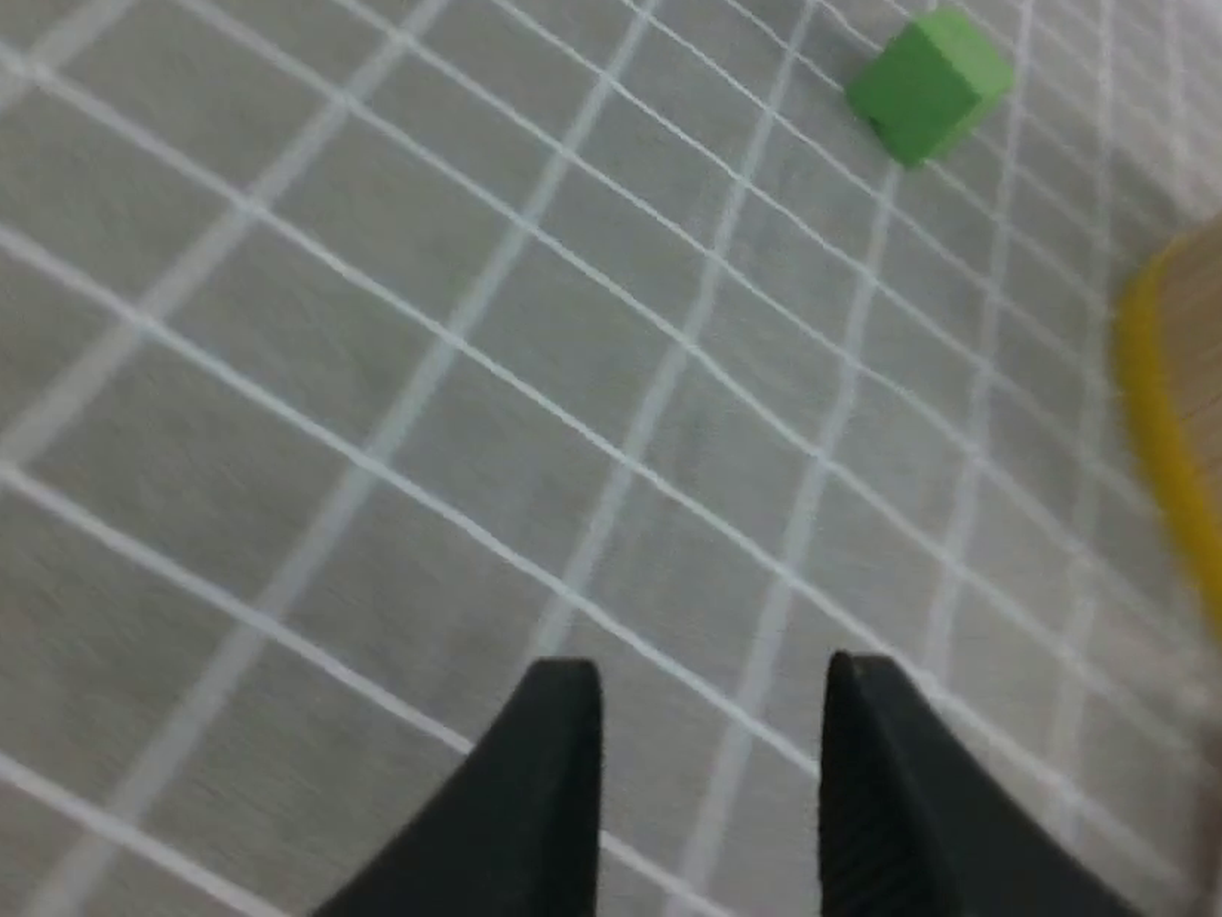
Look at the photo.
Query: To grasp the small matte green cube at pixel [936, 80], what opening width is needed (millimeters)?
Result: 47 millimeters.
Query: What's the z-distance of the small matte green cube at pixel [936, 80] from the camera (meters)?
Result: 0.416 meters.
